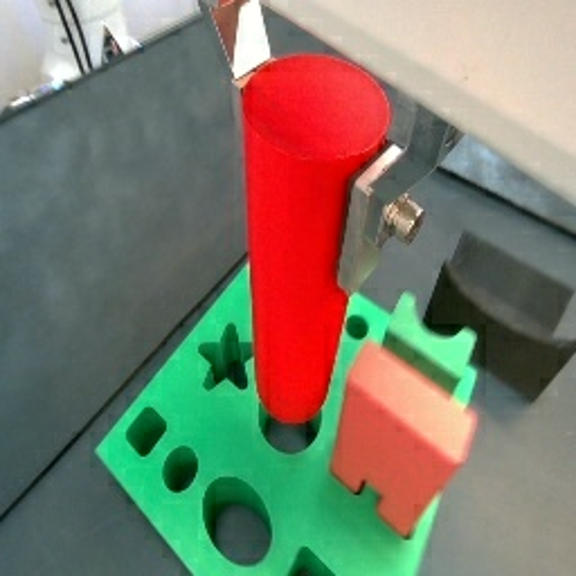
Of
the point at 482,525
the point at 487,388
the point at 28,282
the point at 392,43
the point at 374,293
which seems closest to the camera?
the point at 392,43

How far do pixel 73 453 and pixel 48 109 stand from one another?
24.6cm

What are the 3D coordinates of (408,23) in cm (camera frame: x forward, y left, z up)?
(6.9, -2.5, 3.9)

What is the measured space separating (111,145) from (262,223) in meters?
0.286

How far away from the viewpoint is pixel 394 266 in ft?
1.462

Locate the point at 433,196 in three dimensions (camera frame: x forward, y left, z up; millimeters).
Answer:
(517, -224, 104)

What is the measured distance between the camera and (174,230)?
0.396 meters

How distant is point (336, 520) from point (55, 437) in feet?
0.851

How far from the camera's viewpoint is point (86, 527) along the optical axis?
297 mm

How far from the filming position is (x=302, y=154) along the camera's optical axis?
0.401ft

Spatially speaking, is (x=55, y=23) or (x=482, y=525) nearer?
(x=482, y=525)

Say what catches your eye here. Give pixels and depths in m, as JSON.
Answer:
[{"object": "red-orange block", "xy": [408, 433], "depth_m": 0.181}, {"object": "board", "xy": [194, 451], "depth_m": 0.277}]

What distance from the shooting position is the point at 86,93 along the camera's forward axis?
13.85 inches

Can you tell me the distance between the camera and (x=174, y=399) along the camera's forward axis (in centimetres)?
30.1

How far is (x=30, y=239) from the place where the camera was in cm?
31.7

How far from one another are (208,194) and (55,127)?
0.523ft

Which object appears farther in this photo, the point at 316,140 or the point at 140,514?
the point at 140,514

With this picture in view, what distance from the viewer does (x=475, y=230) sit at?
0.479 meters
